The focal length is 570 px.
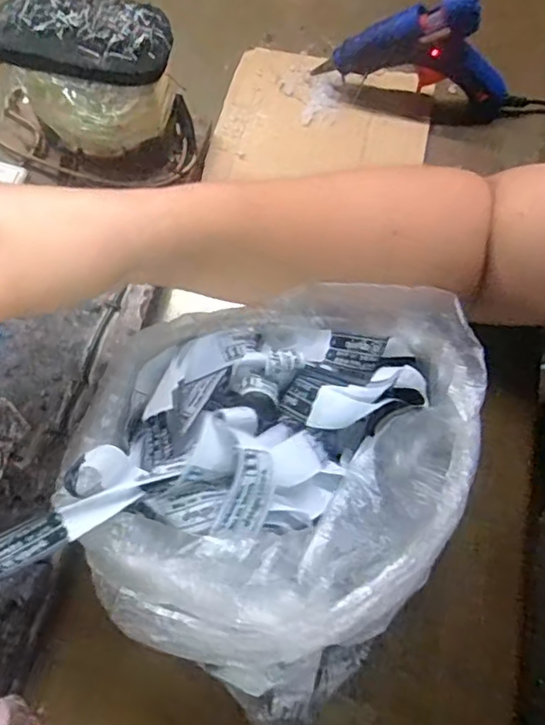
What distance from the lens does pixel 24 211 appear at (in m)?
0.217

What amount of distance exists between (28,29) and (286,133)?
0.198m

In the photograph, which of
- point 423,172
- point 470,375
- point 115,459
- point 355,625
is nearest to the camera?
point 355,625

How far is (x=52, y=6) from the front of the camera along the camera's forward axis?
305 millimetres

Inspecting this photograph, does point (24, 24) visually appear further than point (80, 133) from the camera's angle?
No

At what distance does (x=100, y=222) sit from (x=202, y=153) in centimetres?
19.5

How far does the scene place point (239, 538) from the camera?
0.228 meters

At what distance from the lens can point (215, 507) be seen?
23.4 centimetres

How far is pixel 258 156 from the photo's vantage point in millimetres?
423

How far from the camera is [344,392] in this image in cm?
26.0

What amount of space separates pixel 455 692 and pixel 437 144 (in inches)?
14.52

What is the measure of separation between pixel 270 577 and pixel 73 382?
0.593 ft

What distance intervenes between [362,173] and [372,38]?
154 millimetres

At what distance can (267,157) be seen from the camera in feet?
1.391

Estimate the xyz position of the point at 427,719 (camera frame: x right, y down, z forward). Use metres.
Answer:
(0.082, 0.191, 0.324)

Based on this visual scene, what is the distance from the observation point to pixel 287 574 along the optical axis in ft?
0.732

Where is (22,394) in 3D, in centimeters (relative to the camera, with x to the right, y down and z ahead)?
(-14.9, 1.9, 33.6)

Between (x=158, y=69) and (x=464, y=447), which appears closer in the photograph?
(x=464, y=447)

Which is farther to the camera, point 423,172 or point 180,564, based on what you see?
point 423,172

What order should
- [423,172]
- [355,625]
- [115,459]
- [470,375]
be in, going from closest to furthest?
[355,625]
[115,459]
[470,375]
[423,172]

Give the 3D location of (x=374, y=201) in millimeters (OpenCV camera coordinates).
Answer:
(53, -84, 298)

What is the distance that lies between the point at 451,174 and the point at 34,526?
283 millimetres

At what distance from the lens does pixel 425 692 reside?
1.075 ft
